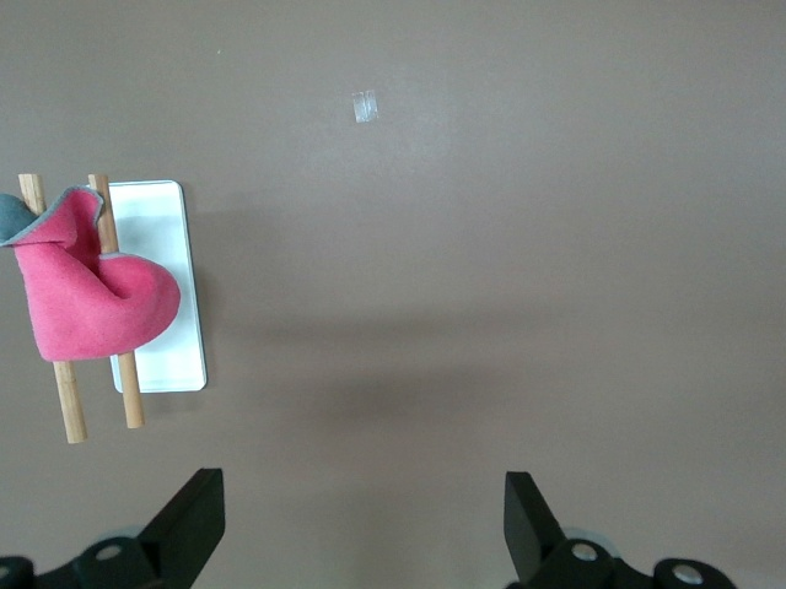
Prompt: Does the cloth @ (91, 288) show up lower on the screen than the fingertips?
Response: No.

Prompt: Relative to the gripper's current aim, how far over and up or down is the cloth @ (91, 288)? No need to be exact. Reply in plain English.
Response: 248 millimeters left and 51 millimeters up, then it's aligned.

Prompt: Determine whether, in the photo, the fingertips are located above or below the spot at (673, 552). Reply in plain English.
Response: The fingertips appear above the spot at (673, 552) in the photo.

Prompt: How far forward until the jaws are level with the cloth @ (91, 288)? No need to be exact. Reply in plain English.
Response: Something like 239 millimeters.

